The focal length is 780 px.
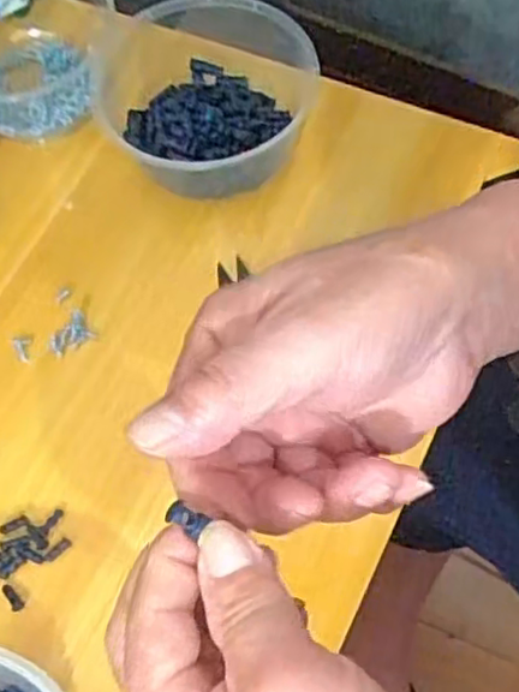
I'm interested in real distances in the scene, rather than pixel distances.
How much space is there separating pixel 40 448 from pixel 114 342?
8.1 cm

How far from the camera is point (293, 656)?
0.195m

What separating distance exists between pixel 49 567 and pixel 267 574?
0.826 ft

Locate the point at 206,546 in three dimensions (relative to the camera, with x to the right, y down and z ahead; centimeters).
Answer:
(-1.6, 6.0, 22.5)

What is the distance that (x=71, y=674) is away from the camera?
40.2 cm

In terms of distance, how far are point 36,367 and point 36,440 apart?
49 millimetres

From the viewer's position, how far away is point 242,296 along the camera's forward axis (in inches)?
10.14

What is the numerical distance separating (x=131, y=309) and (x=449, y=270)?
0.306 metres

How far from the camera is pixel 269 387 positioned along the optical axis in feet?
0.744

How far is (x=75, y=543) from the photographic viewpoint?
439 mm

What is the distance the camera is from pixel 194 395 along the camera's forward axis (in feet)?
0.746

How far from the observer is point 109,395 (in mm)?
486

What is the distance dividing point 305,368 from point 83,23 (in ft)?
1.547

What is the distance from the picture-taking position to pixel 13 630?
1.361 feet

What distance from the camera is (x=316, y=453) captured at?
0.894ft

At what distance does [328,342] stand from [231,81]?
15.36 inches

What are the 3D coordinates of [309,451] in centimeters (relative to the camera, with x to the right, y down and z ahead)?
(1.8, 3.9, 27.3)

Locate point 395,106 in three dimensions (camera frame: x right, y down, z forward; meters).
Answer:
(0.095, -0.157, 0.574)
